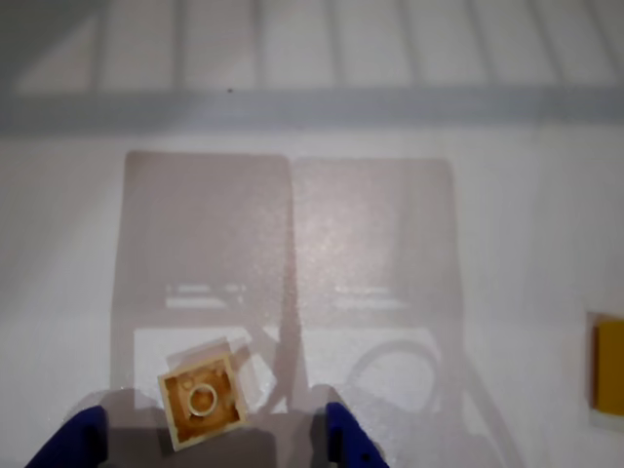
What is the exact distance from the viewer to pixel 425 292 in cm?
11.6

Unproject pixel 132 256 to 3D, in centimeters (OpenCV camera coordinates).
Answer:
(-6.1, 0.6, 11.7)

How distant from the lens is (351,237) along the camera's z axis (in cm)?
12.1

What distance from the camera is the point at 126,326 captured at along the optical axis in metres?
0.111

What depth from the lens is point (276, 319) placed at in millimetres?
113

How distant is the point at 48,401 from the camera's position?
0.342 ft

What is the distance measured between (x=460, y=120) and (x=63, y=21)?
170mm

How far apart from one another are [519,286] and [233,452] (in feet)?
0.354

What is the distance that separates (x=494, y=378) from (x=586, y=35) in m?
0.156

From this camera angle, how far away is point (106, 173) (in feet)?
0.407

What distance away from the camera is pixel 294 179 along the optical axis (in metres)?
0.126

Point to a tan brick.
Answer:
[201, 400]

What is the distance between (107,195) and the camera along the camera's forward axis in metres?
0.122

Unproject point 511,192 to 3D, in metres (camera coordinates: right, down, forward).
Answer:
(0.075, -0.017, 0.126)

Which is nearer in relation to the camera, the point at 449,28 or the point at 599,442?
the point at 599,442

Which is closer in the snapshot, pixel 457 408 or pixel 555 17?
pixel 457 408

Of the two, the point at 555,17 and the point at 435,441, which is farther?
the point at 555,17

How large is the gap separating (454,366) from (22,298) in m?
0.144
